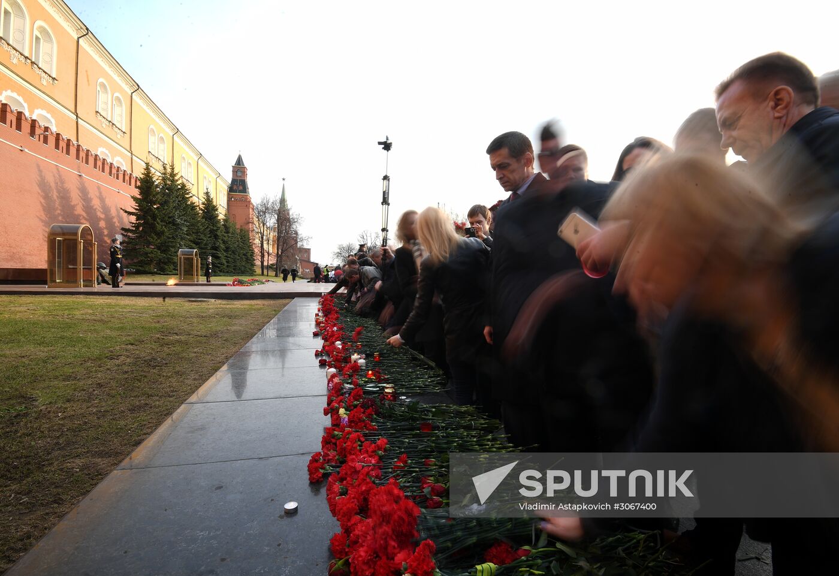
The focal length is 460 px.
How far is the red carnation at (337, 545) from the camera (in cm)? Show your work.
Edge pixels: (338, 532), (338, 559)
Actual size ≈ 9.5 cm
Apparent size = 559 − 532 = 27 px
Depth = focal length × actual size / apparent size = 460 × 9.5 / 27 = 161.9 cm
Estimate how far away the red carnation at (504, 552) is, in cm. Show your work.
Edge pixels: (483, 557), (530, 550)
Actual size ≈ 15.3 cm
Apparent size = √((530 − 483)² + (557 − 550)²) = 48 px
Depth = focal length × actual size / apparent size = 460 × 15.3 / 48 = 146.6 cm
